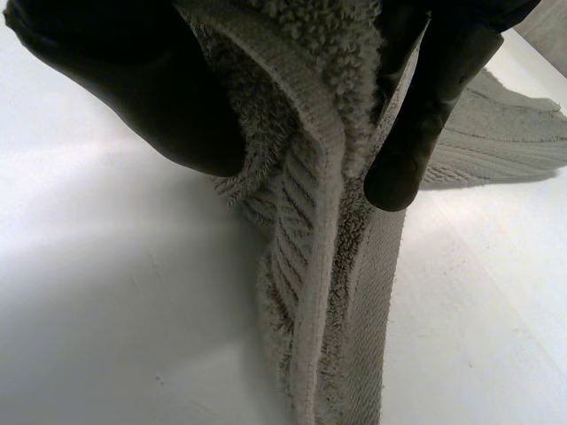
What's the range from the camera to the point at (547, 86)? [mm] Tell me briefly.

Approximately 510 millimeters.

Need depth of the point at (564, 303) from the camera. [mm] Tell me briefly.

Close to 230 millimeters.

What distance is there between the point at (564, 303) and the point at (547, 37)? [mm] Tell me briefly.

Estimated: 545 millimeters.

